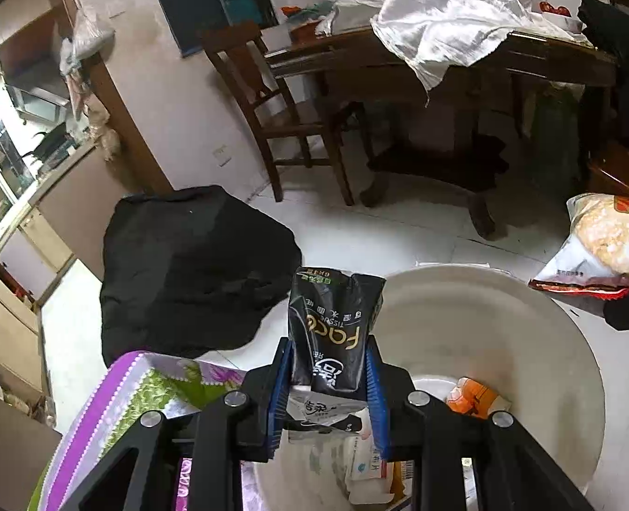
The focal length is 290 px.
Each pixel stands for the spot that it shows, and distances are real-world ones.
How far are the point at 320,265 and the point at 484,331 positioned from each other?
0.86 meters

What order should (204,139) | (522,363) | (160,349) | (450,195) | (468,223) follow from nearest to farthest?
(522,363), (160,349), (468,223), (450,195), (204,139)

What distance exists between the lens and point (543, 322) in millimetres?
160

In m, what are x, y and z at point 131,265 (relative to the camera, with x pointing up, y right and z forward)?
(-0.030, -0.709, 0.939)

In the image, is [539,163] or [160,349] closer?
[160,349]

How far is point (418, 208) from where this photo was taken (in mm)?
1121

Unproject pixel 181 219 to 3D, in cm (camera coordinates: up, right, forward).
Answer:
(14.7, -52.3, 102.9)

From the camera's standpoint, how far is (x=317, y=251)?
112.6 cm

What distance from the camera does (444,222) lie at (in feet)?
3.37

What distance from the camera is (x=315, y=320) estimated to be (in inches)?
4.47

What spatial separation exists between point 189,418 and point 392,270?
0.94m

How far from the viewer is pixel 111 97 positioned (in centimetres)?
82.7

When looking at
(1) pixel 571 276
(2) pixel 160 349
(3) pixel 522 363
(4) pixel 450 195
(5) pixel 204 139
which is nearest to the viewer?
(1) pixel 571 276

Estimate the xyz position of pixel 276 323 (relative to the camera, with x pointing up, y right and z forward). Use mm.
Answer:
(-231, -131, 946)

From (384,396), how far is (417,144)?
1158mm

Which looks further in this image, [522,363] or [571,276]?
[522,363]

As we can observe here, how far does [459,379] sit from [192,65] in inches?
59.84

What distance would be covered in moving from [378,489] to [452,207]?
1082 millimetres

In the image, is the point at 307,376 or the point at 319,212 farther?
the point at 319,212

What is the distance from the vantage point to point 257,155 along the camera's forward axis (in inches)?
60.56

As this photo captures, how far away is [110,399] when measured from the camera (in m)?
0.27

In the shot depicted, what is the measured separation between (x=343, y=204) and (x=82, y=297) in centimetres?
197.0

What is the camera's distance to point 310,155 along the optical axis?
64.28 inches
